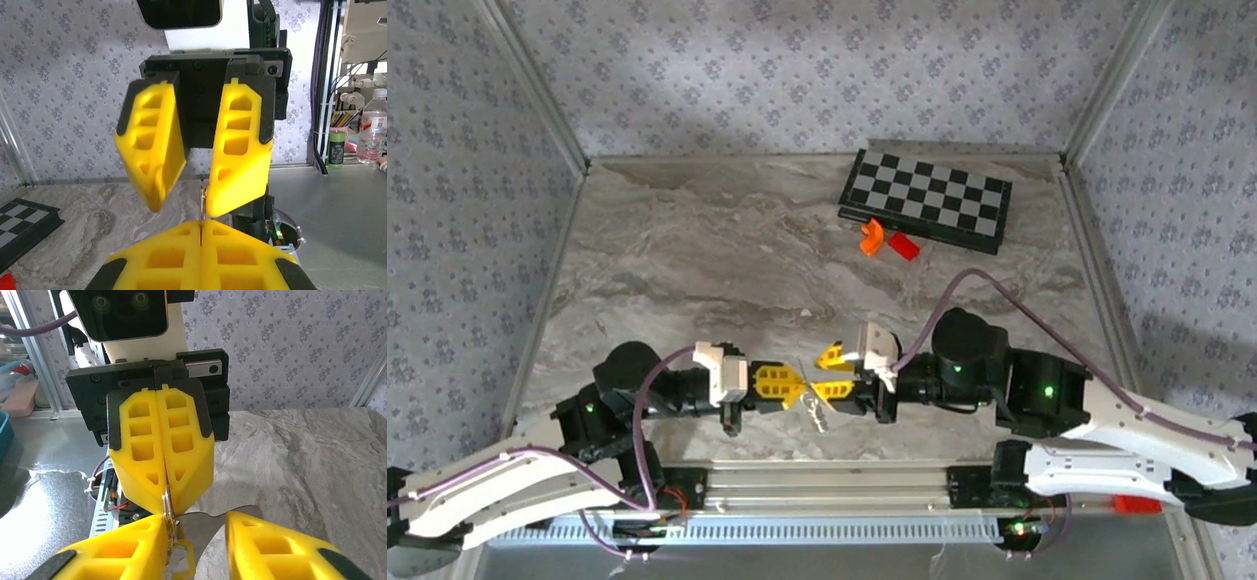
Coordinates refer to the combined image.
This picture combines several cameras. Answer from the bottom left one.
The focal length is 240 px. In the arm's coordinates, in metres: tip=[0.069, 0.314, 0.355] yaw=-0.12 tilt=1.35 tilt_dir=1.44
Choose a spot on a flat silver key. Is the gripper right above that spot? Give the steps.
Flat silver key: at (202, 523)
Where the gripper would land: (194, 548)
Offset right in the image: about 0.005 m
Offset up in the image: about 0.013 m
Image right, in the arm's axes = (cos(yaw), sin(yaw)) = (cos(-0.12), sin(-0.12)) = (0.993, -0.120)
Image up, in the arm's axes = (-sin(yaw), cos(yaw)) = (0.120, 0.993)
Move = offset right * image right + offset up * image up = 0.005 * (0.993, -0.120) + 0.013 * (0.120, 0.993) = (0.007, 0.012) m
Goal = tip + move = (0.069, 0.314) + (0.007, 0.012) = (0.076, 0.326) m
Length of the move = sqrt(0.007^2 + 0.012^2) = 0.014 m
Lined up (within 0.02 m)? 0.014 < 0.02, so yes
